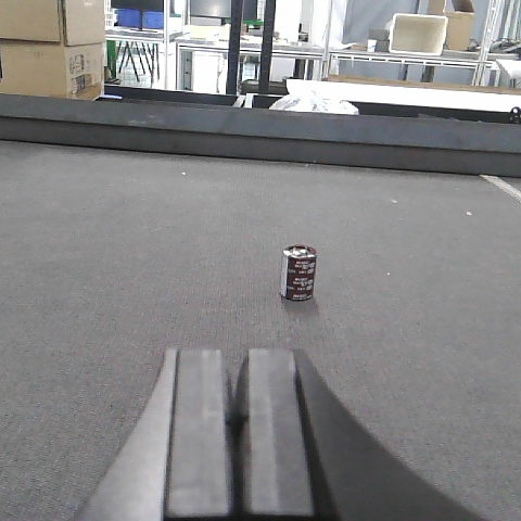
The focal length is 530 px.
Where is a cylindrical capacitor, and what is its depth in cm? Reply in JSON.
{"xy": [299, 272], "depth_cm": 45.6}
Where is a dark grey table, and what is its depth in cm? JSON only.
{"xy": [51, 272], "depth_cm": 49.0}
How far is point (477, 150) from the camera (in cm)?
87.4
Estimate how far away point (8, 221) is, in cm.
59.1
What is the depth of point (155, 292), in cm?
46.8
